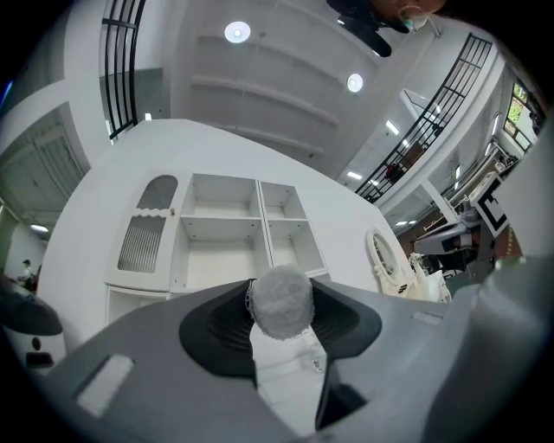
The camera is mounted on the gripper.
Operator: Tell me the distance between the camera and the spot at 336,114.
Robot: 3.44 m
Operator: Estimate depth: the spot at 301,173.
Robot: 1.52 m
Operator: What's the depth to the spot at 209,187?
Robot: 0.74 m
